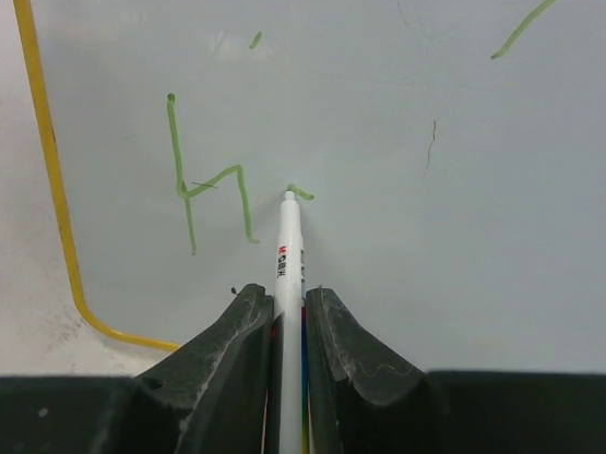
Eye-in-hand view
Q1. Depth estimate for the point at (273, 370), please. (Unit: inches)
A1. It's 4.5 inches away.

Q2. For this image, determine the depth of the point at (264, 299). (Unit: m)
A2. I'd say 0.126 metres.

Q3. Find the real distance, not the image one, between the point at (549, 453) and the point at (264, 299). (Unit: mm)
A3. Best guess: 100 millimetres.

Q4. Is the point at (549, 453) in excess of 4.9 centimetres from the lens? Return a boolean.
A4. False

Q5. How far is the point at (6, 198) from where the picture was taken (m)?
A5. Close to 0.316 metres.

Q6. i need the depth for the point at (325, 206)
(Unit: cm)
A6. Roughly 19.8 centimetres from the viewpoint.

